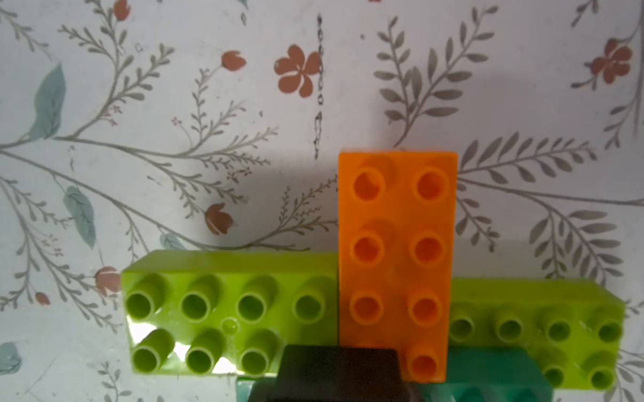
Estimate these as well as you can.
Which has more distance from the camera: the black brick seen at (336, 378) or the lime brick seen at (218, 312)? Reply in plain English.

Out of the lime brick seen at (218, 312) and the black brick seen at (336, 378), the one further from the camera is the lime brick.

What is the true 3D distance from pixel (448, 27) to pixel (384, 324)? Reply in plain English.

distance from pixel (448, 27) to pixel (384, 324) is roughly 95 mm

Which is closer to the camera if you compare pixel (595, 182) and the orange brick seen at (396, 251)? Reply in plain English.

From the camera's viewpoint, the closer of pixel (595, 182) and the orange brick seen at (396, 251) is the orange brick seen at (396, 251).

Range to pixel (273, 274)? Reply in plain English.

Along the camera's viewing axis, pixel (273, 274) is 107 mm out.

